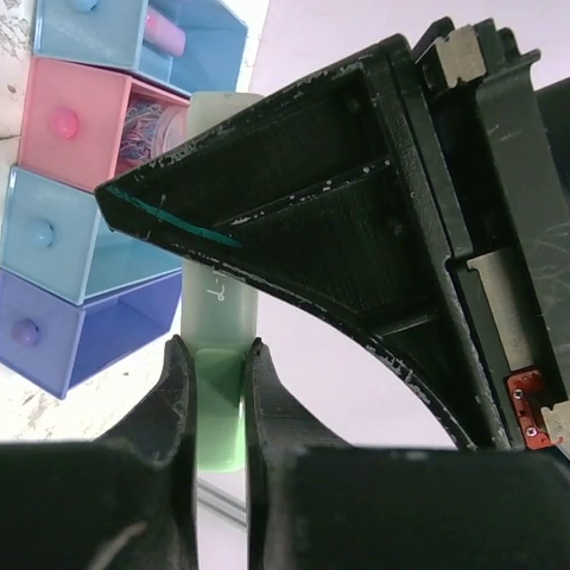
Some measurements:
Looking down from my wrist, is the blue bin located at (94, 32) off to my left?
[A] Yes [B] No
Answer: A
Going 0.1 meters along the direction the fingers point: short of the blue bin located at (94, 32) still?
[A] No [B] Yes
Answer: B
